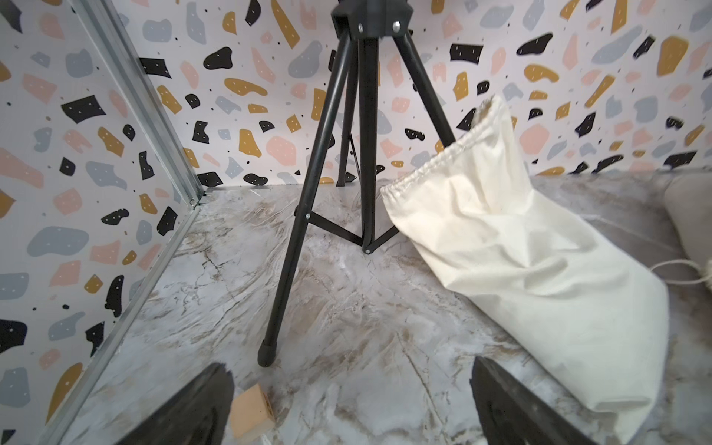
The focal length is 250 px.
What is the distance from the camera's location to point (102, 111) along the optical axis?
0.354m

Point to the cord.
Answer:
(673, 266)

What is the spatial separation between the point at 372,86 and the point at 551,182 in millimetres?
446

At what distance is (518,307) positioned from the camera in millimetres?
239

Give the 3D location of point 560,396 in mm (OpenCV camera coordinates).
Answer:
(203, 149, 241)

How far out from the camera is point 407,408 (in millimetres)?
236

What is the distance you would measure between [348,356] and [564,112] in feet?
1.774

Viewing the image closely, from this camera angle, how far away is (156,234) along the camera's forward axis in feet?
1.437

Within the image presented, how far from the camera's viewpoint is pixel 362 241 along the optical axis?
0.347 m

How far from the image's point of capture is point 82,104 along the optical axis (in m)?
0.329

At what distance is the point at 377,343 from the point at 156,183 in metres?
0.448

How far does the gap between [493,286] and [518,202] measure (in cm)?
9.4

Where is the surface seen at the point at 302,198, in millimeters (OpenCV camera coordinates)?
(-42, -26, 214)

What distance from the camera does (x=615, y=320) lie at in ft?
0.683

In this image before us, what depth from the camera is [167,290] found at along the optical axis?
0.332 meters

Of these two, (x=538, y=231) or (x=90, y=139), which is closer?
(x=538, y=231)

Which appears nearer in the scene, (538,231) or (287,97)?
(538,231)

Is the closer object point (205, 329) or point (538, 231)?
point (538, 231)
